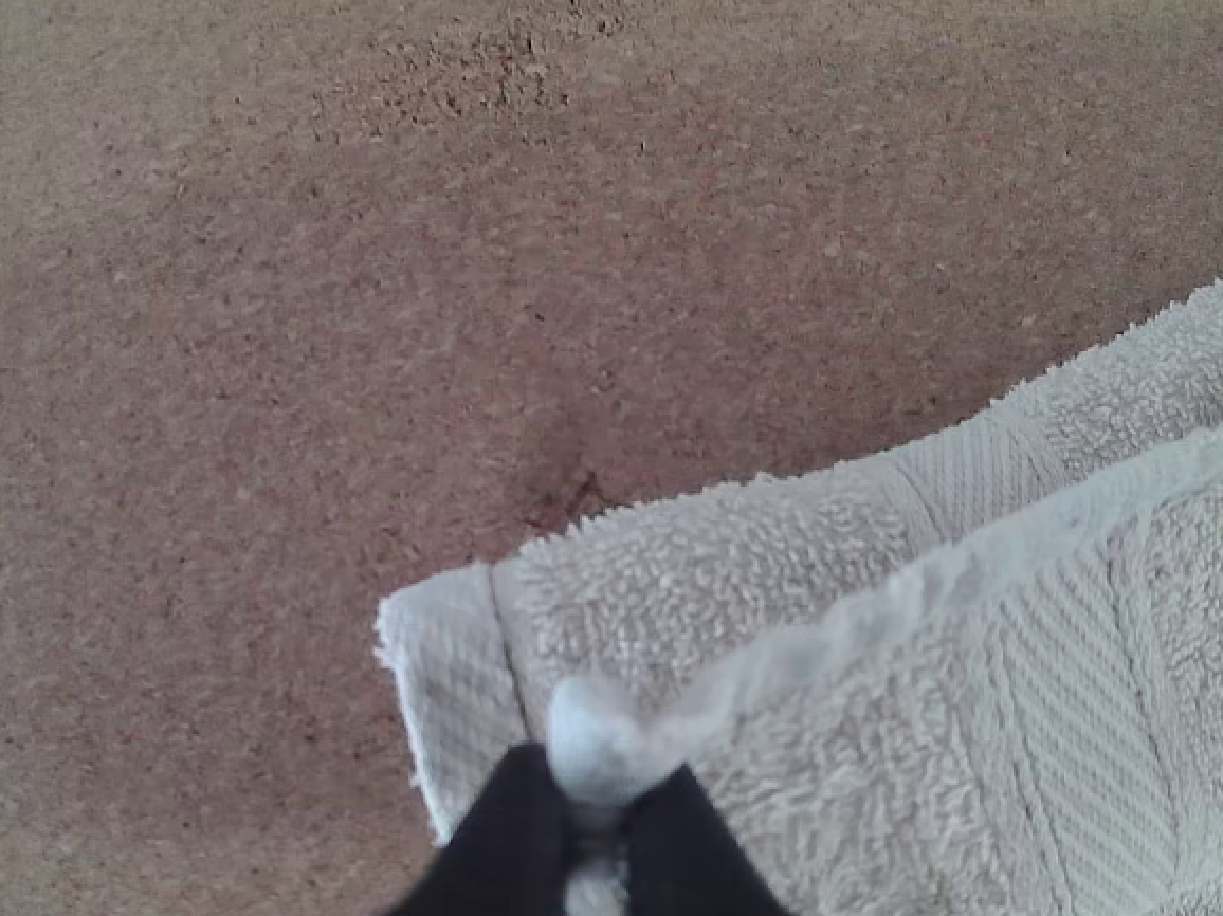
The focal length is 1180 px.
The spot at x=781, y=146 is 0.000 m above the table.
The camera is 0.163 m above the table.
